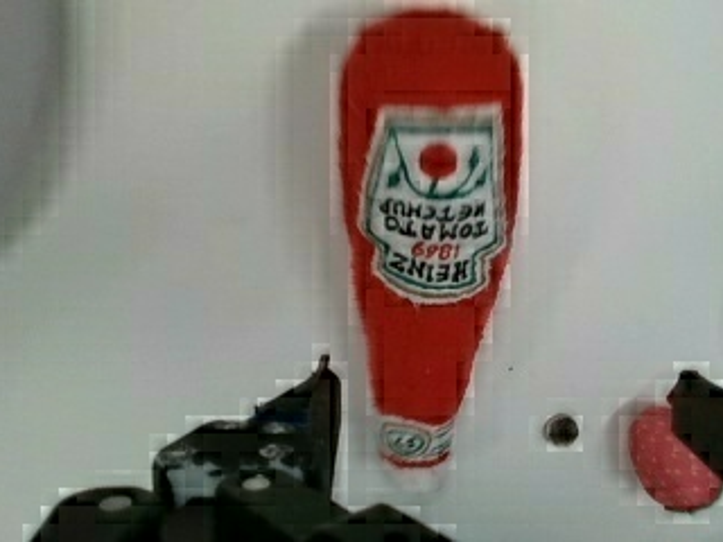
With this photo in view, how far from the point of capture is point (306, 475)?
111mm

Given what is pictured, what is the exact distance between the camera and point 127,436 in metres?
0.289

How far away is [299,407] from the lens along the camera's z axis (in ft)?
0.437

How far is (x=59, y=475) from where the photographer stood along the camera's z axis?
0.955 feet

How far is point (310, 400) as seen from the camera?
0.137 m
